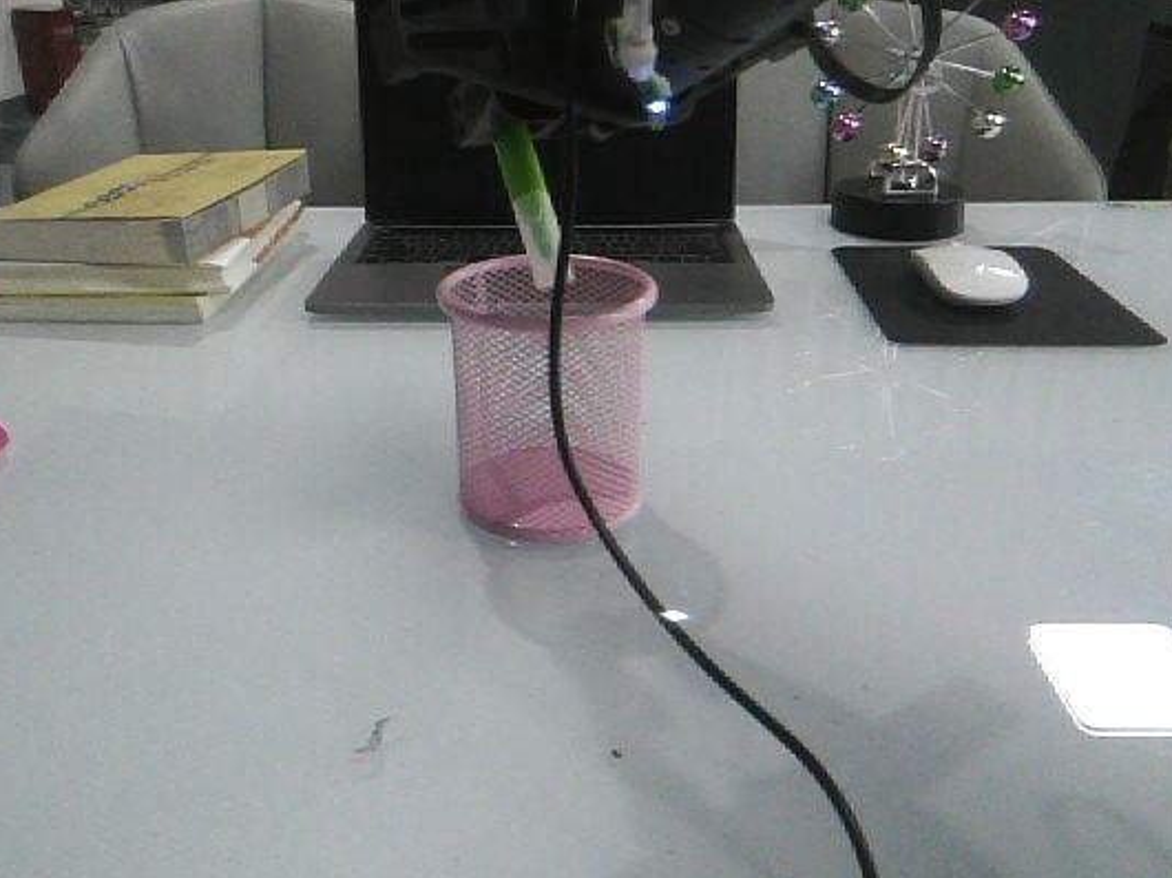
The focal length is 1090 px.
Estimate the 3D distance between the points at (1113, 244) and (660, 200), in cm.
35.5
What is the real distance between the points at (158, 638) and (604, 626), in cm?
16.1
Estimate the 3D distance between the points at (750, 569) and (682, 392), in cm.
17.8
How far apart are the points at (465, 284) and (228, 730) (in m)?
0.21
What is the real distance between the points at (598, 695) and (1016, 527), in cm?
20.9
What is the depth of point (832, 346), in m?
0.65
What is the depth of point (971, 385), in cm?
60.3
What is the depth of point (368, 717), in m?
0.35
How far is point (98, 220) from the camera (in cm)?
68.4
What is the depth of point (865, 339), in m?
0.66
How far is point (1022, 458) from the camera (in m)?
0.52
